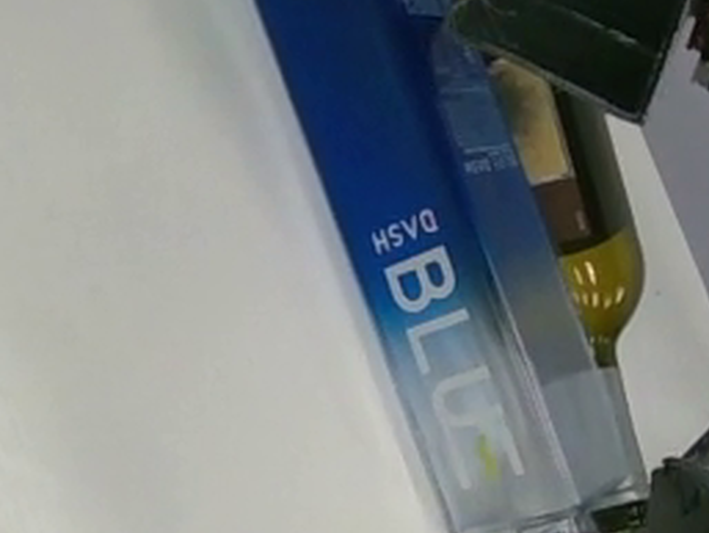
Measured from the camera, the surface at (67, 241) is 0.373 metres away.
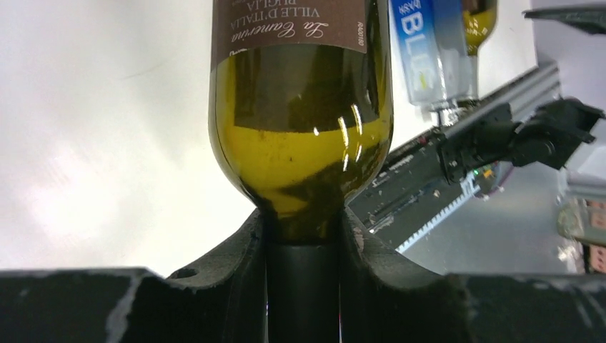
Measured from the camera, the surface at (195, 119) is 0.297 metres away.
